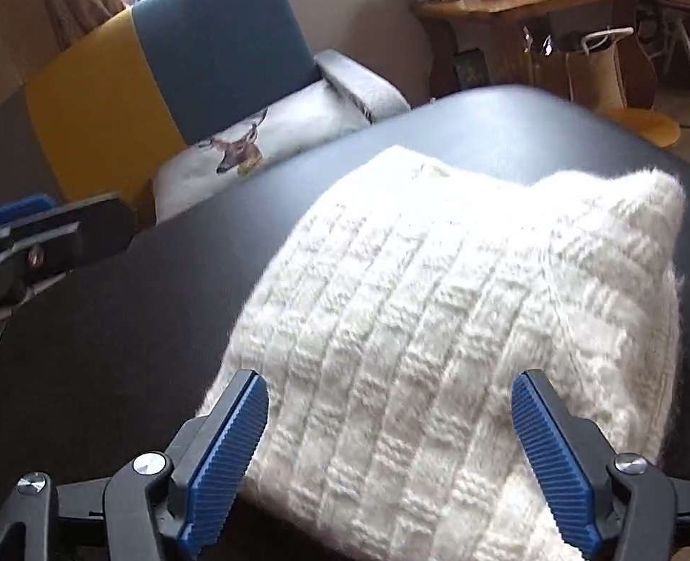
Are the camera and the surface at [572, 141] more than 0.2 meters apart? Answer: yes
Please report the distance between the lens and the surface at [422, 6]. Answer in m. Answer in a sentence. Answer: The z-distance from the camera to the surface at [422, 6] is 1.078 meters.
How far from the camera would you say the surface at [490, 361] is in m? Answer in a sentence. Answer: The picture puts the surface at [490, 361] at a depth of 0.158 meters.
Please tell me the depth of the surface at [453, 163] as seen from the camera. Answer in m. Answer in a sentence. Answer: In camera coordinates, the surface at [453, 163] has a depth of 0.426 meters.
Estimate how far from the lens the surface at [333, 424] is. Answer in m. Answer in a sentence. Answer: The distance from the camera to the surface at [333, 424] comes out to 0.179 meters.
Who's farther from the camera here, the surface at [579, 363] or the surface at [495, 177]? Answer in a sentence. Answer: Comparing the surface at [495, 177] and the surface at [579, 363], the more distant object is the surface at [495, 177].
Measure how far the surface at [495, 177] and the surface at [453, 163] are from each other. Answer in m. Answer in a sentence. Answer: The surface at [453, 163] lies at a distance from the surface at [495, 177] of about 0.056 meters.
